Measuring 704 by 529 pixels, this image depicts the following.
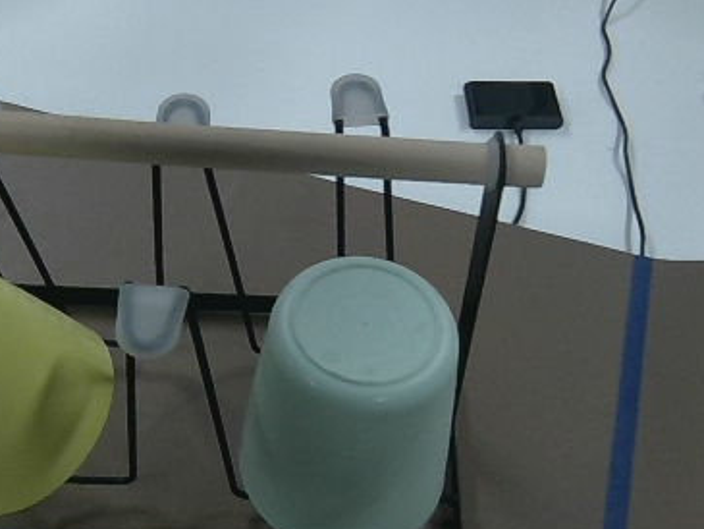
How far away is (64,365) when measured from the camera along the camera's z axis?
0.29 metres

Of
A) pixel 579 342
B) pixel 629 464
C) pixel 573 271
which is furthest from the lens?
pixel 573 271

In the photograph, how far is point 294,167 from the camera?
0.28 metres

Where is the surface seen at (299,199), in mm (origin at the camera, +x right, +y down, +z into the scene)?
(-30, -37, 513)

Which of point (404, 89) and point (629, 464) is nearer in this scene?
point (629, 464)

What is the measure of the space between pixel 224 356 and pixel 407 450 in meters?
0.19

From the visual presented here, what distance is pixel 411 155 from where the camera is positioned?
0.28 m

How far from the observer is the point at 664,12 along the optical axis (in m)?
0.83

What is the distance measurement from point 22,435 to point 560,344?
270 mm

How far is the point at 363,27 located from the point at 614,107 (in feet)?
0.75

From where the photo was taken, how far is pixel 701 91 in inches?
29.89

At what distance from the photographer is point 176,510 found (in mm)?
383

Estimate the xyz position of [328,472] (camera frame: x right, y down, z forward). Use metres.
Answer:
(-0.007, 0.062, 0.267)

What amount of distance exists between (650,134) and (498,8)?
0.20 m

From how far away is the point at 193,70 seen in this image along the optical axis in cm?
75.7

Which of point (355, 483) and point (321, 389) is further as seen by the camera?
point (355, 483)

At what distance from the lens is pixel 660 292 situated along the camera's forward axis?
472 mm

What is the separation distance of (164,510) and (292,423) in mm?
148

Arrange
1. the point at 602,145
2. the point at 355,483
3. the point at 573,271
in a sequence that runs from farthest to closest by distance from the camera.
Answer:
1. the point at 602,145
2. the point at 573,271
3. the point at 355,483

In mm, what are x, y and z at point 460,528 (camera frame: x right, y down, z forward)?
(46, 112, 380)

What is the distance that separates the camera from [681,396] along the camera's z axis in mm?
430

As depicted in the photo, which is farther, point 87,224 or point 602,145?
point 602,145

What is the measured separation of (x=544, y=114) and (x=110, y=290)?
402mm
